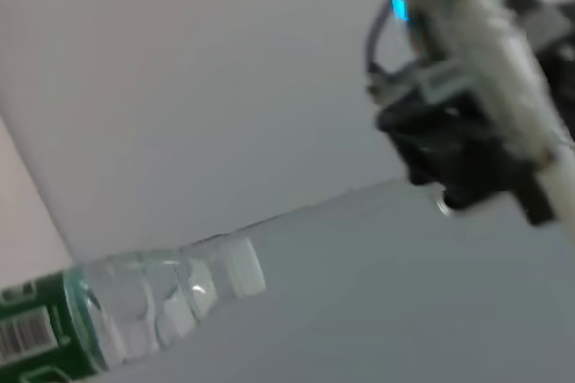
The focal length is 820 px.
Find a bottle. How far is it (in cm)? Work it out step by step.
Pixel: (61, 328)
Opposite edges: (90, 263), (123, 363)
Apparent size = sqrt((123 - 90)^2 + (363 - 263)^2) = 105 px
Actual size: about 5.5 cm
Distance = focal length * actual size / apparent size = 820 * 5.5 / 105 = 43.0 cm
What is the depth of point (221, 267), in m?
0.447
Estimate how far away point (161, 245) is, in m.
0.905
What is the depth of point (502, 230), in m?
0.847
